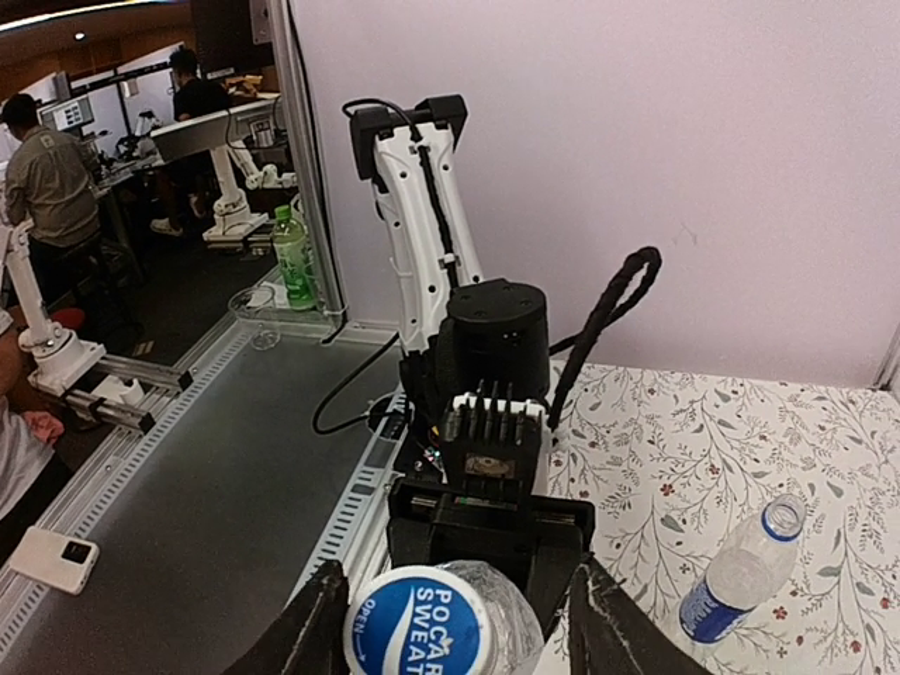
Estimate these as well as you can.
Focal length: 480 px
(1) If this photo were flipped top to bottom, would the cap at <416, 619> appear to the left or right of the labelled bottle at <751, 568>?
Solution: Left
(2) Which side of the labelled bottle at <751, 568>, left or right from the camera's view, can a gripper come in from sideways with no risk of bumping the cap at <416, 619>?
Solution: Right
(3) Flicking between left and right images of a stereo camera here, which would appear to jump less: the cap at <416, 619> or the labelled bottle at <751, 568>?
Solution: The labelled bottle
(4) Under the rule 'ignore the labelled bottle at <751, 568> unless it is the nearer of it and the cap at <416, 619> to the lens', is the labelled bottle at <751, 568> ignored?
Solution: Yes
